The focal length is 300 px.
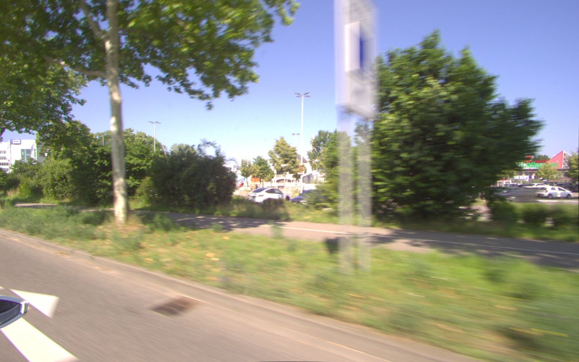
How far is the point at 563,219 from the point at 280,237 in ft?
39.2

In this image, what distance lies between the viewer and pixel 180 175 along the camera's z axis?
1913 centimetres

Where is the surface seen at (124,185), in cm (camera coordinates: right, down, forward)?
(-533, -2, 951)

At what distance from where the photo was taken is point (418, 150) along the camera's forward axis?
10040 millimetres

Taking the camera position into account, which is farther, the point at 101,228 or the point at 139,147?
the point at 139,147

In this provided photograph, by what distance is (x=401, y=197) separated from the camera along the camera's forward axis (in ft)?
33.9

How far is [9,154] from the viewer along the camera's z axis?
67955 mm

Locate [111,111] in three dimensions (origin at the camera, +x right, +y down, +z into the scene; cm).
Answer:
(-549, -222, 912)

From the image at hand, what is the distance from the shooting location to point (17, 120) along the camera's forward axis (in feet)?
56.6

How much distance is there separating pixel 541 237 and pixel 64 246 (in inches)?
481

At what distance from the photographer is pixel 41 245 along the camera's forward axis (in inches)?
296

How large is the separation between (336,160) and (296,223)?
10.9 ft

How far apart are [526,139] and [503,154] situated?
96 cm

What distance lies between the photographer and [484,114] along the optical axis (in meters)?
9.54

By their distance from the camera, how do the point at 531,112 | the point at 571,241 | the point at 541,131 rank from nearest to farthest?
the point at 571,241 < the point at 541,131 < the point at 531,112

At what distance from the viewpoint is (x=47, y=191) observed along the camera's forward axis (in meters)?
29.1

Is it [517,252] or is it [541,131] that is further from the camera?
[541,131]

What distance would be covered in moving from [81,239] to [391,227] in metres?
9.26

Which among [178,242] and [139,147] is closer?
[178,242]

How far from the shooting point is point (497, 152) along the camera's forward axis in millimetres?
9494

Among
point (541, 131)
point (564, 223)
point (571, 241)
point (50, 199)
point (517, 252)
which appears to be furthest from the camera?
point (50, 199)

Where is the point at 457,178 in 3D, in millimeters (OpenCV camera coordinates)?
(5037, -222, 8911)

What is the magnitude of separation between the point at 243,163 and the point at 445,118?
41.3 m
